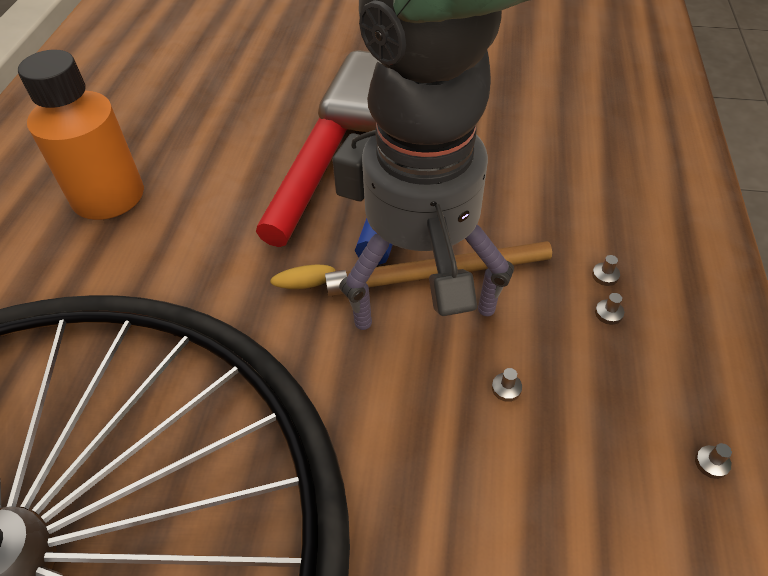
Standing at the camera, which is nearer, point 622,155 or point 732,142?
point 622,155

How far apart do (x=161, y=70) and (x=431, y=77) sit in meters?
0.511

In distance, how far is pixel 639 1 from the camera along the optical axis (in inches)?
32.61

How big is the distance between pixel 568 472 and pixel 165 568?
0.881ft

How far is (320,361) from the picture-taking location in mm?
495

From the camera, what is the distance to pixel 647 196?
0.603m

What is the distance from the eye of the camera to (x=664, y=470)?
1.432 ft

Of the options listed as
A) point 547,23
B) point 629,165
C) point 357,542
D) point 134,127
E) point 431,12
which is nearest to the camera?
point 431,12

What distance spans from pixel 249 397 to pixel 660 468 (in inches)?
11.54

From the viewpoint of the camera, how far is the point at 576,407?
467mm

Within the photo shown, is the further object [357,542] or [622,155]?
[622,155]

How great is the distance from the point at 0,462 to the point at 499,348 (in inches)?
14.48

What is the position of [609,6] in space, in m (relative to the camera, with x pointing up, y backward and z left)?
(0.359, -0.822, -0.288)

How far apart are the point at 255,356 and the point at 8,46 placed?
6.784 feet

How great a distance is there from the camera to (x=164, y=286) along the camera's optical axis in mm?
544

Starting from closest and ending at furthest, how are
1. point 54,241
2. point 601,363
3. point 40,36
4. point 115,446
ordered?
point 115,446
point 601,363
point 54,241
point 40,36

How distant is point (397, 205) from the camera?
41.1cm

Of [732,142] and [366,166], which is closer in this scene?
[366,166]

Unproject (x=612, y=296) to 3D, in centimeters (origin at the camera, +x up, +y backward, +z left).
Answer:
(-0.7, -50.4, -17.9)

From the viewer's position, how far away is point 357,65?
26.20 inches

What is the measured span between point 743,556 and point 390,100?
0.352 m

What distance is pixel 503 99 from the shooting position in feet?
2.301

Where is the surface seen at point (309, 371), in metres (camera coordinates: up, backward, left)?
(-0.064, -0.490, 0.057)
